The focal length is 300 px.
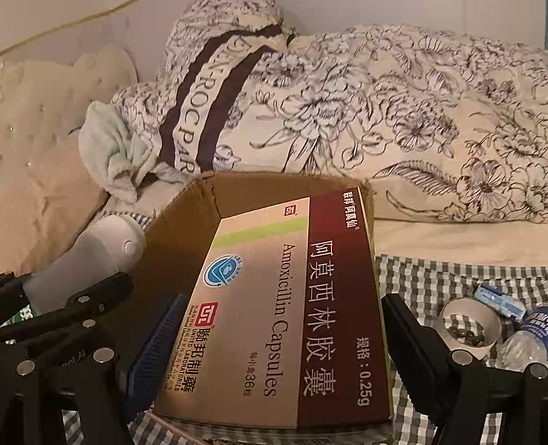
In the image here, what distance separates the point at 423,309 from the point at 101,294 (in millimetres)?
351

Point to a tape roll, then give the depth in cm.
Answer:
(468, 329), 29.4 cm

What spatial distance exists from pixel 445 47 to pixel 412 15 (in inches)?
18.72

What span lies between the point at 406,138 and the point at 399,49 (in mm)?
267

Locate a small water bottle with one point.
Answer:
(535, 331)

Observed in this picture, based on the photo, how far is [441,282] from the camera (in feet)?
1.17

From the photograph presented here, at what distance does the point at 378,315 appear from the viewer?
0.08 metres

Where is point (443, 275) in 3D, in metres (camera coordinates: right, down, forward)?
(0.234, 0.075, 0.363)

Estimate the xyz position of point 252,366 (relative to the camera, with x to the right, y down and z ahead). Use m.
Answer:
(-0.007, 0.043, 0.081)

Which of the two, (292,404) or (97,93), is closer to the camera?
(292,404)

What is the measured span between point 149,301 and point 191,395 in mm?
257

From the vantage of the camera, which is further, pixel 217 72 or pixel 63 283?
pixel 217 72

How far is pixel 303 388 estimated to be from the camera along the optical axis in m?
0.07

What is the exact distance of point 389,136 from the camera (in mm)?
413

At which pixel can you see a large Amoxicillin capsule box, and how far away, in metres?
[283, 316], 0.093 metres

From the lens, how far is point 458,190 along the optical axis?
38.9cm

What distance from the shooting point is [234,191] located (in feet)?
1.24

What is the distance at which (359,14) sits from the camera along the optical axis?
0.86 metres

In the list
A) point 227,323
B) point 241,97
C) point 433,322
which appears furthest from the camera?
point 241,97

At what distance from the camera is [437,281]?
359mm

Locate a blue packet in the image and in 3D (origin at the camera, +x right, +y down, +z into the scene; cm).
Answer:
(498, 299), at (26.6, 9.4, 27.2)
